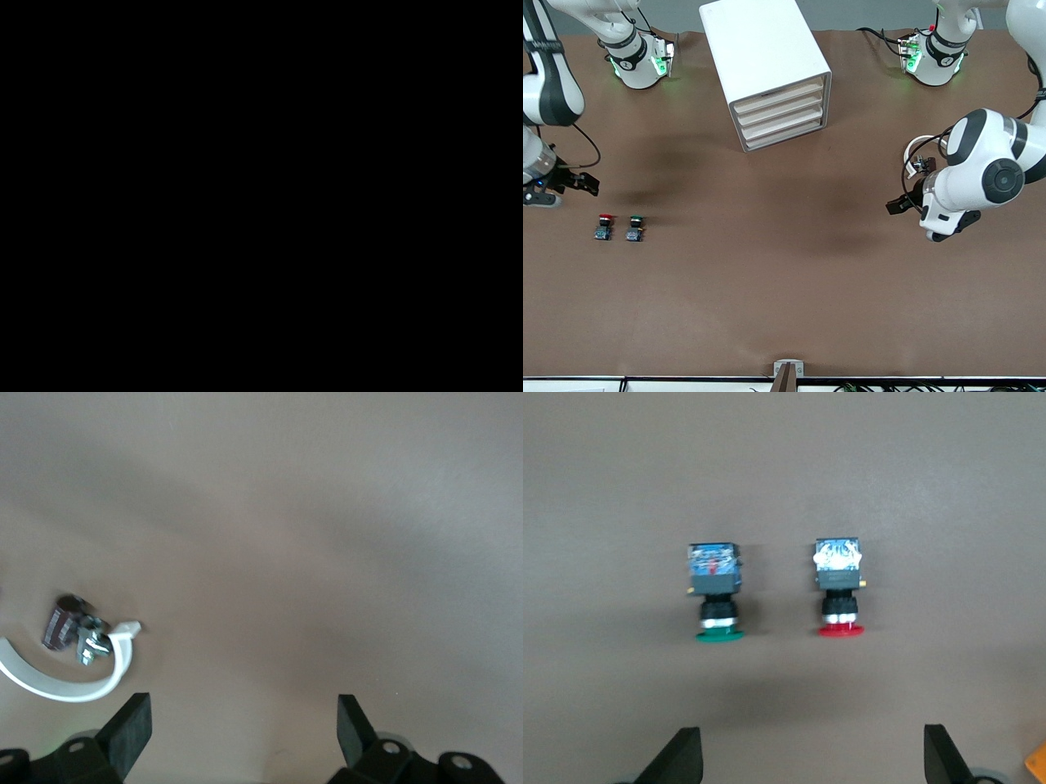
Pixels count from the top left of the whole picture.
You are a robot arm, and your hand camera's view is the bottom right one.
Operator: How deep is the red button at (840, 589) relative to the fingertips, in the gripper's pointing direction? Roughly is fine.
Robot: 14 centimetres forward.
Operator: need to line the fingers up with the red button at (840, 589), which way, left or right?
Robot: I'd say right.
